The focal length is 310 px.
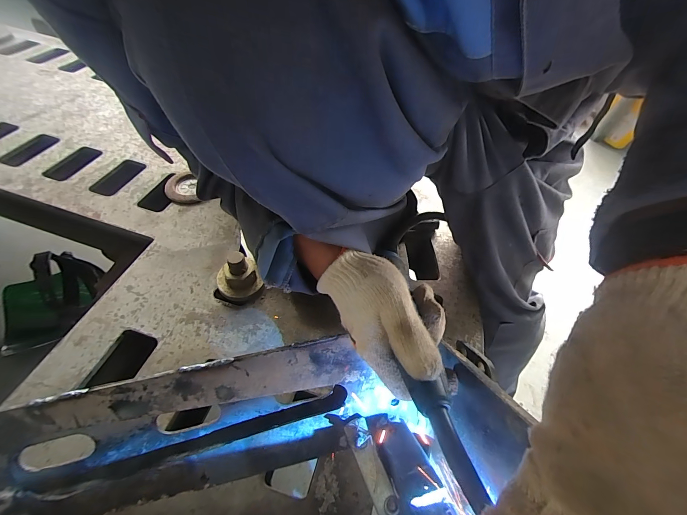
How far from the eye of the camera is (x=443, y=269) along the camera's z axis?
57.9 centimetres

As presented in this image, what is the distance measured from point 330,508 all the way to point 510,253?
415mm

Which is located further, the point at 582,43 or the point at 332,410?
the point at 332,410

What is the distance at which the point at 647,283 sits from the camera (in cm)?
13.2

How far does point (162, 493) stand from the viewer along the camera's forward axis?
330 millimetres

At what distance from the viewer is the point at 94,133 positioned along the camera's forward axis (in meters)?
0.712

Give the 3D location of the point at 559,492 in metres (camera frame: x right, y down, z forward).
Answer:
(0.092, 0.100, 0.131)

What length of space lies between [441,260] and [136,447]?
52.9 centimetres

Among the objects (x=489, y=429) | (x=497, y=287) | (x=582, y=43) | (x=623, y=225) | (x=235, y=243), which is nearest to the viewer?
(x=582, y=43)

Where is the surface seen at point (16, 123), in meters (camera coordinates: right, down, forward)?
(-0.749, -0.308, 0.705)

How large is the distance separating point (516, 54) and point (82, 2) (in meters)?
0.186

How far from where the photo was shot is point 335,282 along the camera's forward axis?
280mm

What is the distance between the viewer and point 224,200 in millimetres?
316

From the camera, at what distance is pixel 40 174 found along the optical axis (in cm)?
62.5

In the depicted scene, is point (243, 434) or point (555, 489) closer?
point (555, 489)

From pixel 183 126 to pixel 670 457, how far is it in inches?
9.06

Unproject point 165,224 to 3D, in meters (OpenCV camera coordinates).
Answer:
(-0.335, -0.063, 0.579)

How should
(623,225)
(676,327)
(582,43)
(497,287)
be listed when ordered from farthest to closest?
(497,287)
(623,225)
(582,43)
(676,327)

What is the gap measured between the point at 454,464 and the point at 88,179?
0.790 metres

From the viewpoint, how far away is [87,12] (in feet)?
0.440

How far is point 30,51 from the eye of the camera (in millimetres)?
898

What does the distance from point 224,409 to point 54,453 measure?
21.2cm

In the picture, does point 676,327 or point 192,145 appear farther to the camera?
point 192,145
